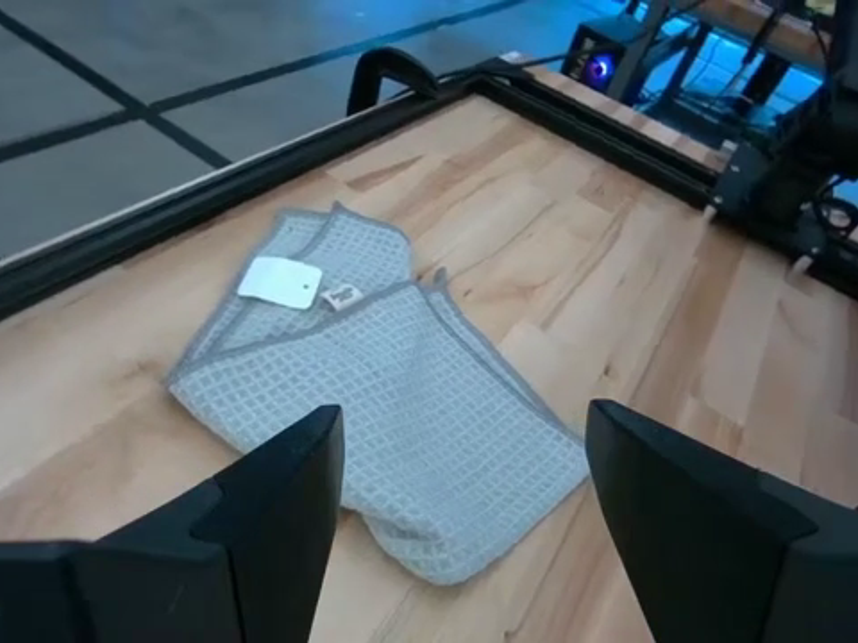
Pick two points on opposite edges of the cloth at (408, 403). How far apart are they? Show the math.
Real span ≈ 21.8 cm
Edges: (264, 302), (554, 505)
Apparent span = √((554 − 264)² + (505 − 302)²) = 354 px
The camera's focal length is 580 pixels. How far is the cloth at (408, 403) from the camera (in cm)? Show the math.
Distance from the camera = focal length × real span / apparent span = 580 × 21.8 / 354 = 35.7 cm
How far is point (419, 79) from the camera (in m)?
0.627
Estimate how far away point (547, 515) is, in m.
0.329
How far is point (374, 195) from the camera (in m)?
0.511
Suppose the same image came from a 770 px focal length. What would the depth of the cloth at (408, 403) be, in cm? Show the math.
Distance from the camera = focal length × real span / apparent span = 770 × 21.8 / 354 = 47.4 cm
